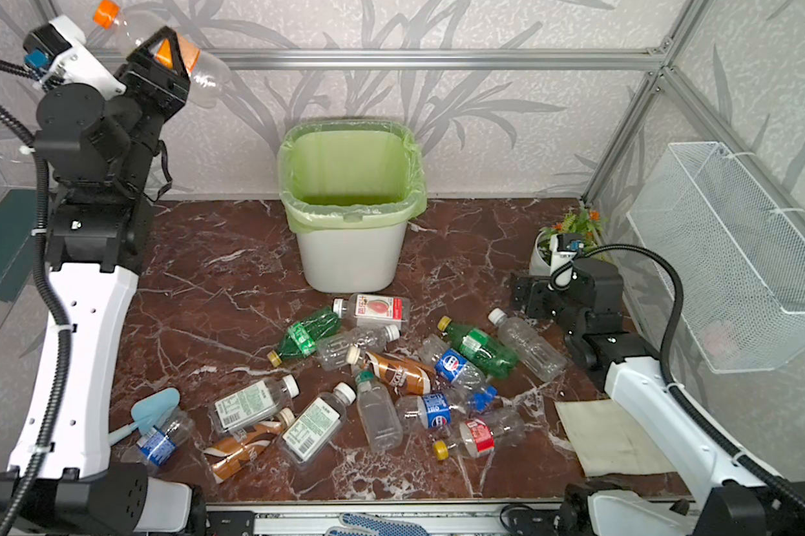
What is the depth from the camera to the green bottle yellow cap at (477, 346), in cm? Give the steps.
Actual size ≈ 17.1 cm
Opposite edges: (438, 321), (516, 370)
Apparent size = √((516 - 438)² + (370 - 321)²) = 92 px
Focal length ≈ 480 px
Distance from the camera = focal length × actual size / apparent size = 480 × 17.1 / 92 = 89.2 cm
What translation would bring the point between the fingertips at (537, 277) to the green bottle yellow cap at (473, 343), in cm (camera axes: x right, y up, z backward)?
-10.4, -13.1, -5.1
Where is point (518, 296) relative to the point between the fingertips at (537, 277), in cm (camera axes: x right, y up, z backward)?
-6.2, -2.6, 7.4
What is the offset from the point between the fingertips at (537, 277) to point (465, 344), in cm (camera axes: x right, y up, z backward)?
-11.8, -13.4, -5.3
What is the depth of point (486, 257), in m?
1.121
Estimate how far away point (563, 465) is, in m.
0.824
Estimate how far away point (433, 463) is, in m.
0.826
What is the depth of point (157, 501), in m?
0.568
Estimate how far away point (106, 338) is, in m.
0.427
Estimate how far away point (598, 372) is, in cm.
60.8
